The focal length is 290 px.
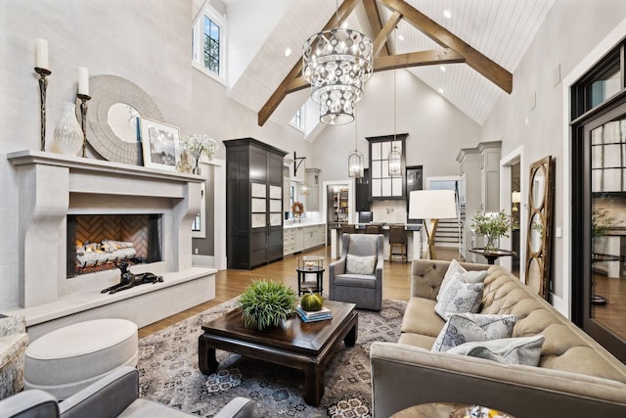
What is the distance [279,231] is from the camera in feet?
23.8

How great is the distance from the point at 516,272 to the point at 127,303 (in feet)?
20.0

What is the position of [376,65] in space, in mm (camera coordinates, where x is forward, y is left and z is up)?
(6402, -1382, 3149)

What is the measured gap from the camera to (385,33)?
19.3 feet

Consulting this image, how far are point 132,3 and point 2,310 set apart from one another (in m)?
3.41

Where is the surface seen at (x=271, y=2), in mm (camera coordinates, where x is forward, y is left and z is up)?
(5664, 805, 3999)

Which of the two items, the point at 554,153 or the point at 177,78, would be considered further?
the point at 177,78

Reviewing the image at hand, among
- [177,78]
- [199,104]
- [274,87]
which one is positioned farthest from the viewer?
[274,87]

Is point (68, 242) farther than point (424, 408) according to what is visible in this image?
Yes

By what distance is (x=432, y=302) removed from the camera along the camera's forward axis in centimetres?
265

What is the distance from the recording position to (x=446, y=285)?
2.46m

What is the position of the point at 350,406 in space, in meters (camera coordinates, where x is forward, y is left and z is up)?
(1.85, -0.24, -1.25)

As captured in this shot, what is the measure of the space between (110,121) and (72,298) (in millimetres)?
1832

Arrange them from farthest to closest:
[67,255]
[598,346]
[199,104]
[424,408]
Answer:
[199,104], [67,255], [598,346], [424,408]

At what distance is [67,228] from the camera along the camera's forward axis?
2.91 m

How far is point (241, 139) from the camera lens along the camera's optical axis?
595 centimetres

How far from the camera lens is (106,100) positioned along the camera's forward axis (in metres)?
3.13

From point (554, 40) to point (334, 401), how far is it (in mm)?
4354

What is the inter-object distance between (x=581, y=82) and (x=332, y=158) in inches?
305

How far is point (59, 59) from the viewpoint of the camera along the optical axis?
2.77 m

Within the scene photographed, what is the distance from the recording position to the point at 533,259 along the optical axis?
3.96m

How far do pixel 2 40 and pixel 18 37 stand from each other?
4.8 inches

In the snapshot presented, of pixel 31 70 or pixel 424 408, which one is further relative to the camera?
pixel 31 70
